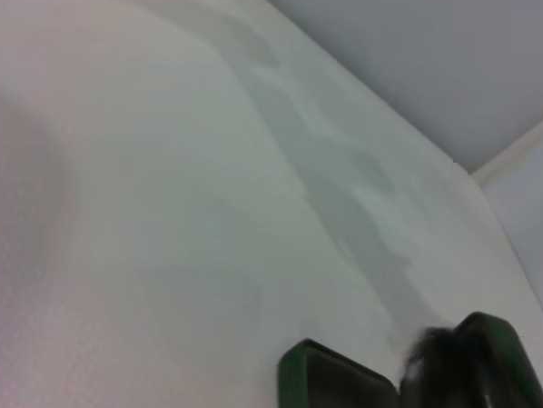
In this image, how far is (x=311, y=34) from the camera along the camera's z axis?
1.870ft

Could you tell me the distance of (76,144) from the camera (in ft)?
0.743

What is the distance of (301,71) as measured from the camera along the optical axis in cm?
49.1

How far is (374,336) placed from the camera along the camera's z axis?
29.3 cm

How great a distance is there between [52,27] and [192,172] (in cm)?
9.7

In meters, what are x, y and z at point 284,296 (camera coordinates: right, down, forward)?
(0.006, 0.044, 0.259)

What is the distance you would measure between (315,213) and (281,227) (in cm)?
4.4

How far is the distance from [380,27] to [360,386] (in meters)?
0.421

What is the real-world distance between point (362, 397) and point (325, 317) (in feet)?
0.147

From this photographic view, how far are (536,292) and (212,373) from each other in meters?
0.453

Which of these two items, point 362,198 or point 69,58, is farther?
point 362,198

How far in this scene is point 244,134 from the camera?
338 millimetres

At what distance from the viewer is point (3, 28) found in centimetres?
24.6

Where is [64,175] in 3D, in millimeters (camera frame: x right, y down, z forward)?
(-78, -11, 211)

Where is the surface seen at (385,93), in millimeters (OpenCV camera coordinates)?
(127, -124, 614)

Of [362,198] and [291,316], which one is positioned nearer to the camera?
[291,316]

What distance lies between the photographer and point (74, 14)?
11.55 inches

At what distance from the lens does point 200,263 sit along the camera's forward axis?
0.233 meters

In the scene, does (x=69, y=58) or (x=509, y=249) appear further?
(x=509, y=249)

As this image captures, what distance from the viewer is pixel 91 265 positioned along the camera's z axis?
193mm

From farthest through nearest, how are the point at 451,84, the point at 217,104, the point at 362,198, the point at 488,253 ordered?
the point at 451,84
the point at 488,253
the point at 362,198
the point at 217,104

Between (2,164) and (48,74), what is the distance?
0.210 feet

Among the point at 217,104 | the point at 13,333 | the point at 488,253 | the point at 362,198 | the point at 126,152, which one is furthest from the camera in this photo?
the point at 488,253
